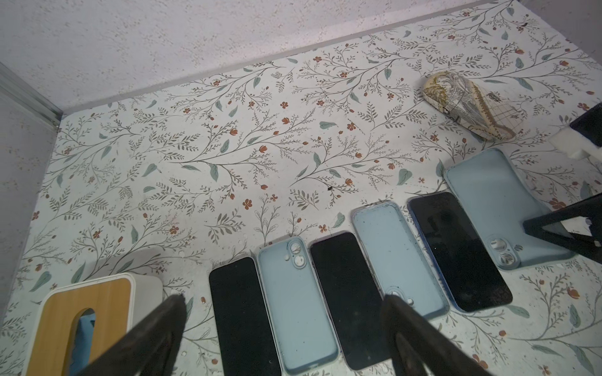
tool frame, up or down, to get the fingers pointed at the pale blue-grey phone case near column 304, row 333 down
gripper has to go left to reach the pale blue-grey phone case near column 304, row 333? no
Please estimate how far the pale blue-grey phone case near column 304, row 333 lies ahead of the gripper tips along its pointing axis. 9.9 centimeters
